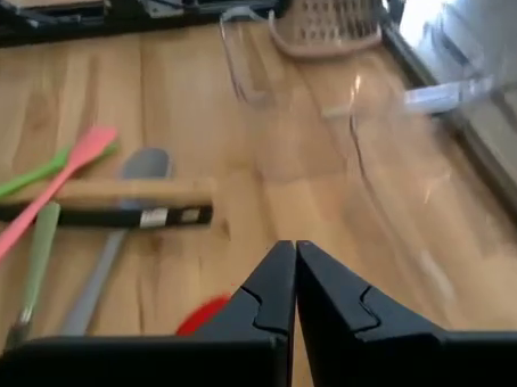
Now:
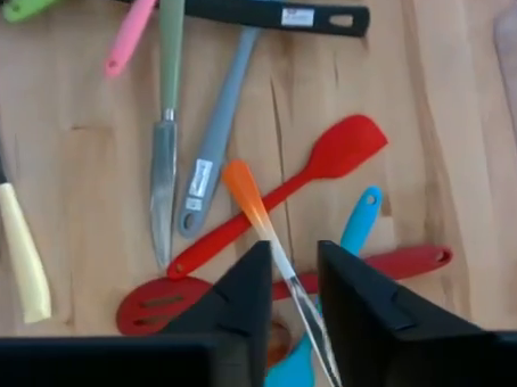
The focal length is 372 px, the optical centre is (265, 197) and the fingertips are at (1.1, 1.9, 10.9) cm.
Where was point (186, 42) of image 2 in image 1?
[60, 251]
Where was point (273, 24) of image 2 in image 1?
[135, 226]
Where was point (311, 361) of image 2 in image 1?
out of view
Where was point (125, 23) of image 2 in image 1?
out of view
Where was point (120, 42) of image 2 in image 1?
out of view
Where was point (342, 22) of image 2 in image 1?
[190, 216]
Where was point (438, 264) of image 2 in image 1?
out of view
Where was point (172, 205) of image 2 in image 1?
out of view
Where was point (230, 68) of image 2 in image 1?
[94, 268]
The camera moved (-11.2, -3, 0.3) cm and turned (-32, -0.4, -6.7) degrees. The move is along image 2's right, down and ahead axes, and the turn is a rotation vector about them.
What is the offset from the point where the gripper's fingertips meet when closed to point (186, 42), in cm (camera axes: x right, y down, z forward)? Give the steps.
Match in image 1: (60, 251)
Lens distortion: small
Corrected for the turn = (60, 251) rotated by (32, 0.4, 6.7) degrees = (51, 6)
Shift in x = 51 - 186 = -135 px
Pixels from centre = 51 - 265 = -214 px
Depth = (focal length * move right - pixels from centre * move ahead) / shift = (372 * (-11.2) - (-214) * 0.3) / (-135) = (-4166.4 - (-64.2)) / (-135) = -4102.2 / (-135) = 30.4 cm
Right of the camera = (x - centre x) * depth / focal length = (186 - 265) * 30.4 / 372 = -6.5 cm
Down from the camera = (y - centre y) * depth / focal length = (42 - 197) * 30.4 / 372 = -12.7 cm
Offset = (right, down, depth) - fingertips = (-6.5, -12.7, 30.4) - (1.1, 1.9, 10.9) = (-7.6, -14.6, 19.5) cm
Between the fingers? no
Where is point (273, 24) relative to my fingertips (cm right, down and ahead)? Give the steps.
Match in image 1: (135, 226)
Lens distortion: small
Corrected for the turn = (135, 226) rotated by (32, 0.4, 6.7) degrees = (131, -15)
Shift in x = 131 - 273 = -142 px
Pixels from centre = 131 - 265 = -134 px
Depth = (focal length * move right - pixels from centre * move ahead) / shift = (372 * (-11.2) - (-134) * 0.3) / (-142) = (-4166.4 - (-40.2)) / (-142) = -4126.2 / (-142) = 29.1 cm
Right of the camera = (x - centre x) * depth / focal length = (273 - 265) * 29.1 / 372 = 0.6 cm
Down from the camera = (y - centre y) * depth / focal length = (24 - 197) * 29.1 / 372 = -13.5 cm
Offset = (right, down, depth) - fingertips = (0.6, -13.5, 29.1) - (1.1, 1.9, 10.9) = (-0.5, -15.4, 18.2) cm
Between the fingers? no
